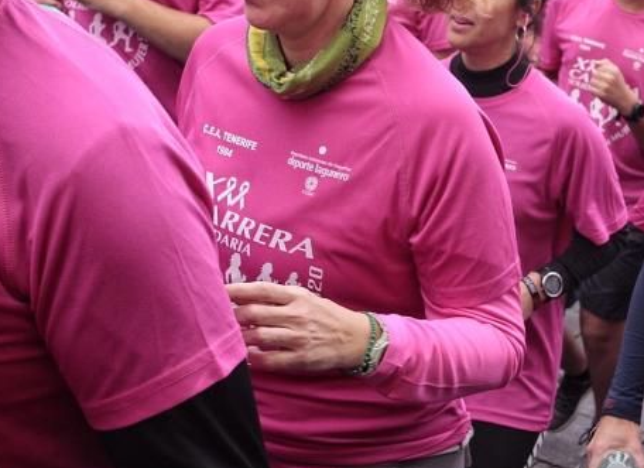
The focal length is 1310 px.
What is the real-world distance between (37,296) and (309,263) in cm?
88

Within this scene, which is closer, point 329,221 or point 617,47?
point 329,221

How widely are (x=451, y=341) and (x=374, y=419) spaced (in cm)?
24

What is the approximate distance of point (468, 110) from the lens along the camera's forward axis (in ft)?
7.03

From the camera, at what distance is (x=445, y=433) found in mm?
2268

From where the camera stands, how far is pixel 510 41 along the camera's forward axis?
3.40 metres

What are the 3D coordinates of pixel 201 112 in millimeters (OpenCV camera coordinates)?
(-216, -218, 2381)

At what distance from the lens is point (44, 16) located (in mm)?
1457

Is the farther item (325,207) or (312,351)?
(325,207)

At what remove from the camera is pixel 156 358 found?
1.33 meters

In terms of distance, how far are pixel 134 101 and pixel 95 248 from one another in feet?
0.58

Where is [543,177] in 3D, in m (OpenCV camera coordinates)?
(0.57, -0.15, 3.35)

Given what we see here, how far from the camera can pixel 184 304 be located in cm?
134

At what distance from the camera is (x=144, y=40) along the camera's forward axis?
3979 mm

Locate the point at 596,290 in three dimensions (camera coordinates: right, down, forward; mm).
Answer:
(1003, 208, 4740)

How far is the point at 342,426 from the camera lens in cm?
215

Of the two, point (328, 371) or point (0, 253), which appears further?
point (328, 371)

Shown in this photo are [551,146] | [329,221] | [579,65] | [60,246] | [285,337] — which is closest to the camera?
[60,246]

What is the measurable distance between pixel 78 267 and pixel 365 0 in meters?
1.03

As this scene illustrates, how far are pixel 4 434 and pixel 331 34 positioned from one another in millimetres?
975

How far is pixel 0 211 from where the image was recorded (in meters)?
1.31

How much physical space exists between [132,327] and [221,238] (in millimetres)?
937

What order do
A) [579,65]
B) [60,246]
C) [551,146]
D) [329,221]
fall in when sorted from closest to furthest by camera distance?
[60,246]
[329,221]
[551,146]
[579,65]
